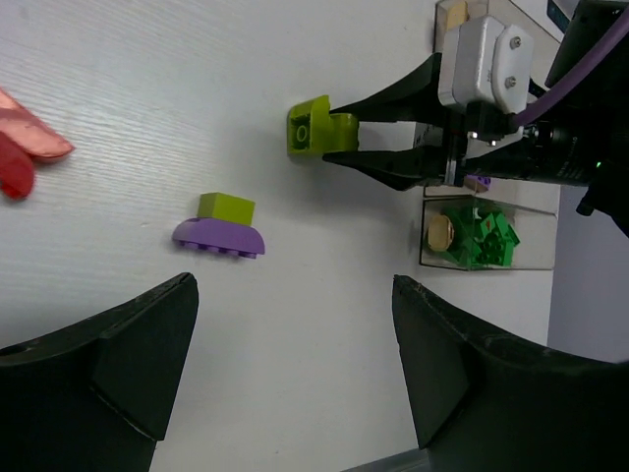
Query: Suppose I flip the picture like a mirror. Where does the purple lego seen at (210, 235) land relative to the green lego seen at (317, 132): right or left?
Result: right
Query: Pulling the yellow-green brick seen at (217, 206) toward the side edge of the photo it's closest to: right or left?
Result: left
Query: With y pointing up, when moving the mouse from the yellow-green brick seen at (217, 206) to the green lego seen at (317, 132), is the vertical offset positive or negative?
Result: positive
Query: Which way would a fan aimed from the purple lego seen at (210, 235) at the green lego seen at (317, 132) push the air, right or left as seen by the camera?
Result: right
